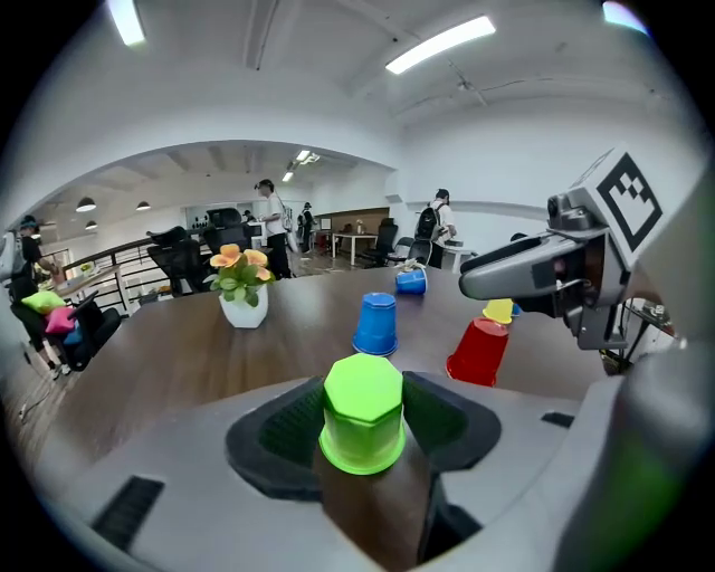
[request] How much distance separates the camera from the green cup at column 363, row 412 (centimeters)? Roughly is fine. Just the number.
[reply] 9
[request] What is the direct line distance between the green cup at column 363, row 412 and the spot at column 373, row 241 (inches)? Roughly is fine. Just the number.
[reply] 158
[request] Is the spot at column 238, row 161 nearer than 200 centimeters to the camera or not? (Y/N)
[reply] N
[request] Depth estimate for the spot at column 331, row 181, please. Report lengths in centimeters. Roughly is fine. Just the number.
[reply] 466
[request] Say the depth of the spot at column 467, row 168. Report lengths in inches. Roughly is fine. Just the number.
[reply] 75
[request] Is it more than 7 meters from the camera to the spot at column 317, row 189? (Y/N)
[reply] N
